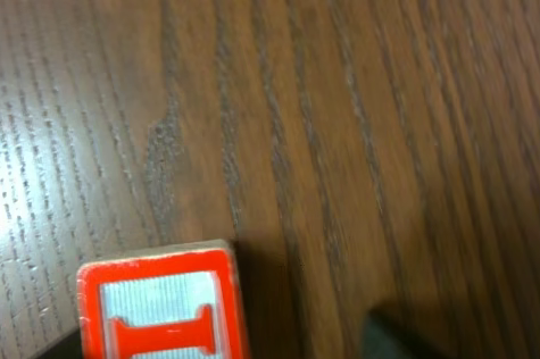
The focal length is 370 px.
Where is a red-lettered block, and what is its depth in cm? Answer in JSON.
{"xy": [162, 314], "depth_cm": 6.8}
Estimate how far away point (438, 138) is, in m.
0.105
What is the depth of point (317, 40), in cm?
10.5
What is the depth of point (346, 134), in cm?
10.4
